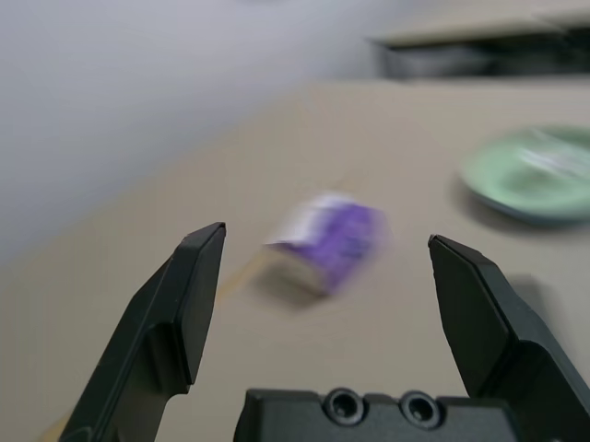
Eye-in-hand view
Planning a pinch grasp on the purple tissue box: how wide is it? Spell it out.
Thirteen centimetres
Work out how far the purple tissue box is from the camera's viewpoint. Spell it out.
Forty-five centimetres
